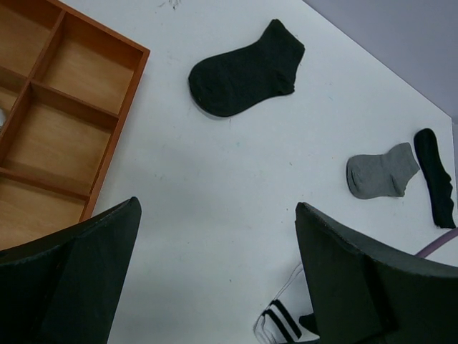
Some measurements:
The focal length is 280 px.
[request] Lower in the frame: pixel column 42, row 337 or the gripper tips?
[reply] pixel column 42, row 337
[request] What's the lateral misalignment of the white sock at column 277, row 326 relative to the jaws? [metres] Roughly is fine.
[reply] right by 0.08 m
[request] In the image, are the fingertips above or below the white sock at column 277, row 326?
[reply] above
